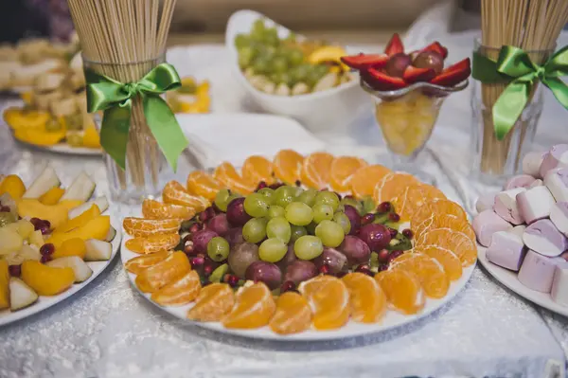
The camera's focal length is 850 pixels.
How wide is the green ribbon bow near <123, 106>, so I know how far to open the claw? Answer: Approx. 0.107 m.
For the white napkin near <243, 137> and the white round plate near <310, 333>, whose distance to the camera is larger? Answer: The white napkin.
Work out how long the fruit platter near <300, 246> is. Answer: Approx. 0.316 m.
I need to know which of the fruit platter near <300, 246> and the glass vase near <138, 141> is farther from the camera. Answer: The glass vase.
